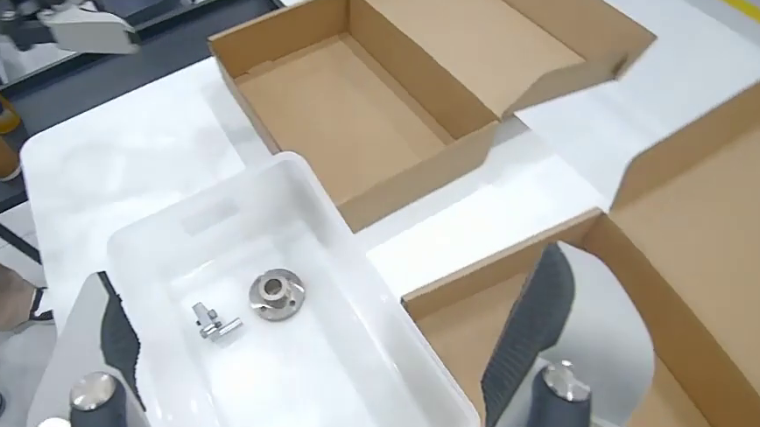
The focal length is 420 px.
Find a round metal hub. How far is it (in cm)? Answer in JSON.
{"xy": [276, 292], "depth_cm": 43.3}
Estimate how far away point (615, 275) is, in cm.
39.4
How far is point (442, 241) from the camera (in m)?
0.453
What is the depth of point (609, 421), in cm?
7.9
